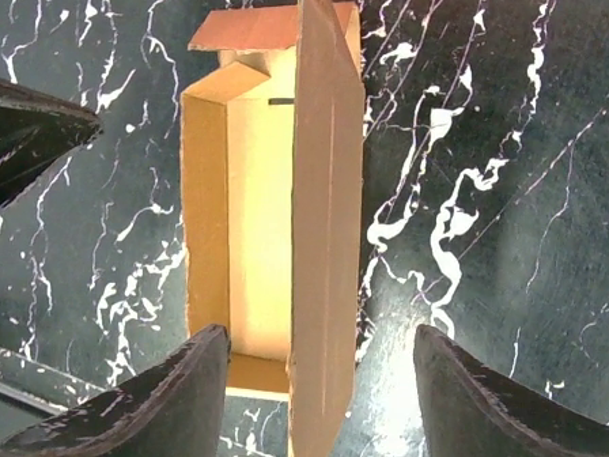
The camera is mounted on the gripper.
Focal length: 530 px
### Looking at this photo, is point column 246, row 2 or point column 67, row 445 farther from where the picture was taken?
Point column 246, row 2

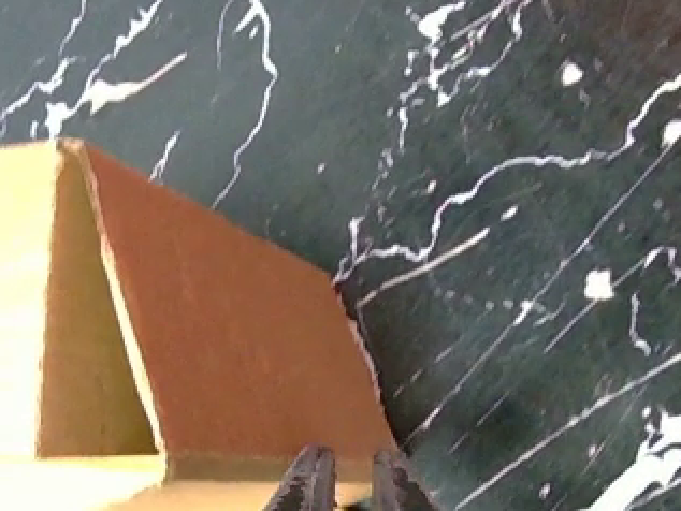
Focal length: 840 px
### Looking at this photo, is point column 396, row 273 or point column 662, row 434 farther from where the picture was taken?
Point column 396, row 273

